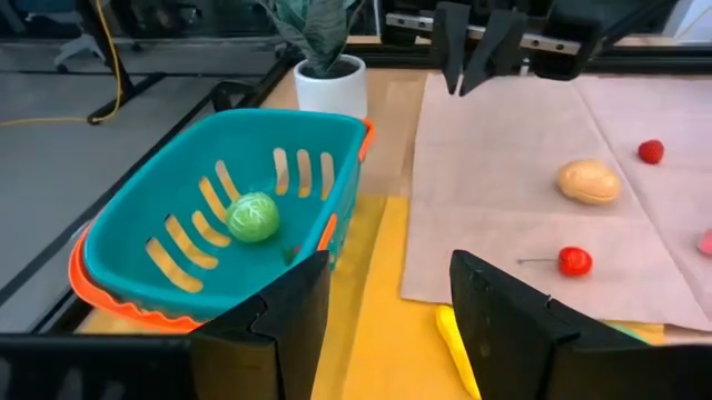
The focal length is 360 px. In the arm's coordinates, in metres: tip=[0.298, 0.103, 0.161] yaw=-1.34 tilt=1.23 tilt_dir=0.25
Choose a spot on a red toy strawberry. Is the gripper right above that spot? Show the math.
Red toy strawberry: pixel (651, 150)
Going straight down, the gripper lands: below the picture
Error right in the picture ≈ 0.308 m
Error up in the picture ≈ 0.272 m
Picture right, in the arm's axes = (cos(yaw), sin(yaw)) = (cos(-1.34), sin(-1.34)) = (0.229, -0.973)
Picture up, in the arm's axes = (-sin(yaw), cos(yaw)) = (0.973, 0.229)
Move = error right × picture right + error up × picture up = 0.308 × (0.229, -0.973) + 0.272 × (0.973, 0.229) = (0.335, -0.237) m
New position = tip + move = (0.298, 0.103) + (0.335, -0.237) = (0.633, -0.134) m
Length of the move = √(0.335² + (-0.237)²) = 0.410 m
Lined up (within 0.02 m)? 0.410 ≥ 0.02, so no
